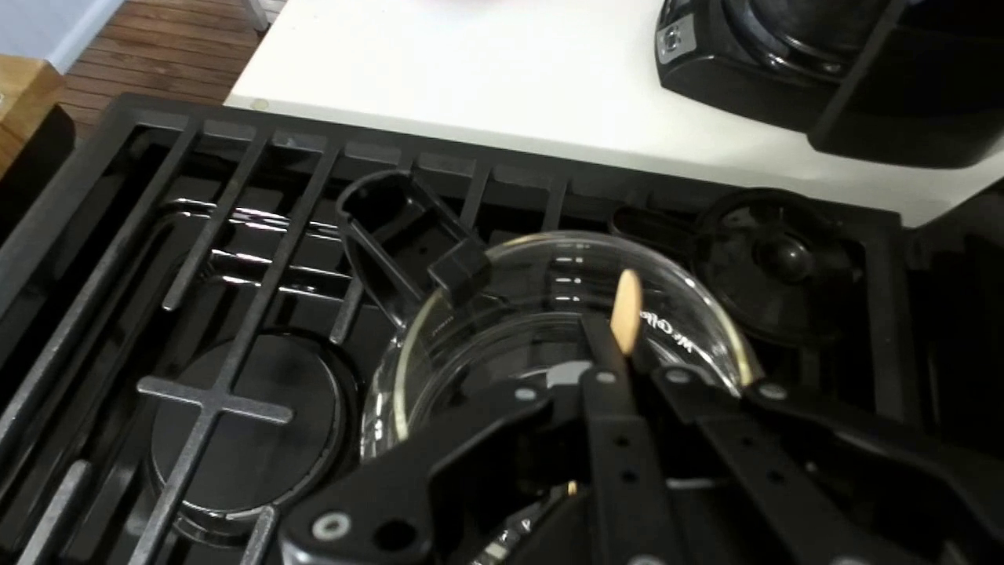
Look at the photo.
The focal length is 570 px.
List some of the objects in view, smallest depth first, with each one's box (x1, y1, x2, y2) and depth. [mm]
black coffee maker: [655, 0, 1004, 168]; 352 mm
black gas stove: [0, 96, 928, 565]; 379 mm

